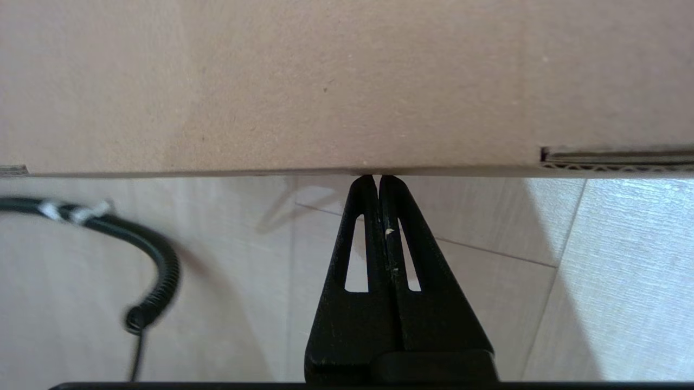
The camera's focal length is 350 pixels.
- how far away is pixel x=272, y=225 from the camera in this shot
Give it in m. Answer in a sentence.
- That's 0.290 metres.
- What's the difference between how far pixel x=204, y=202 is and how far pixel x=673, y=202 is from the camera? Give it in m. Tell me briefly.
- Something like 0.113 metres.
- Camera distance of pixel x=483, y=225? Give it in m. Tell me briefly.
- Depth: 0.237 metres.
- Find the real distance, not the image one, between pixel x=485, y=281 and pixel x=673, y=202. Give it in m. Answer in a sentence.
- The distance is about 0.118 metres.
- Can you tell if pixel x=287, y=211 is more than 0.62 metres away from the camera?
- No
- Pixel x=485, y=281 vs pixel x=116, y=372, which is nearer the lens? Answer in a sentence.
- Pretty sure it's pixel x=485, y=281.
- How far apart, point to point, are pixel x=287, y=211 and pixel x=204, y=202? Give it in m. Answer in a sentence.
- The distance is about 0.086 metres.
